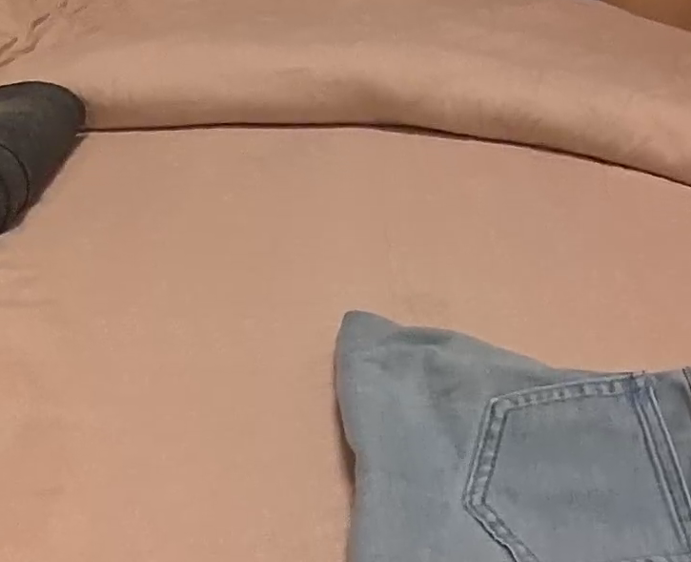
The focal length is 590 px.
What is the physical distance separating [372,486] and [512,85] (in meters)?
0.458

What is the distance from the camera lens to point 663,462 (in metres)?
0.224

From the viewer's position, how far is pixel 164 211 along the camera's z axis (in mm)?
449

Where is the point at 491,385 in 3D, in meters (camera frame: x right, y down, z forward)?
(0.067, 0.047, 0.258)

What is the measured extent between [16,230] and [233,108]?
241 mm

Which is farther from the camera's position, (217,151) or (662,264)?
(217,151)

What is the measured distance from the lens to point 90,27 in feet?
2.521

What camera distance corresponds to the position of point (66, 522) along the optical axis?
0.759ft

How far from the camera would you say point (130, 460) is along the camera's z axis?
261 mm

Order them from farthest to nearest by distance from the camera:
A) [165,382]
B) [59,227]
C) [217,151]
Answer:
1. [217,151]
2. [59,227]
3. [165,382]

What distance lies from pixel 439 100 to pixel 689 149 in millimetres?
271

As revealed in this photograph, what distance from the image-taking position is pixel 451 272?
390 millimetres

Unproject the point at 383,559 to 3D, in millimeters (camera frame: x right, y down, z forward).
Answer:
(13, 103, 198)

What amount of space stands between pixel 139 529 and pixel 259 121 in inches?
17.47

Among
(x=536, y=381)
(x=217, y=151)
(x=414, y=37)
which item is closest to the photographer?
(x=536, y=381)

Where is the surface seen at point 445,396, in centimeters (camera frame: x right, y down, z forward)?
(4.6, 5.3, 25.9)

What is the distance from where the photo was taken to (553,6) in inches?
35.34

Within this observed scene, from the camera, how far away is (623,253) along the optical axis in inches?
16.83

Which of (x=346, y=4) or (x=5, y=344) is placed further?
(x=346, y=4)

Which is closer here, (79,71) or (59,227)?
(59,227)

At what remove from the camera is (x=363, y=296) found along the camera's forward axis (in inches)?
14.33

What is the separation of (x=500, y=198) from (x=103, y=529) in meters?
0.389

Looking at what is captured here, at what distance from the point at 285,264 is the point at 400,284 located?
3.08 inches
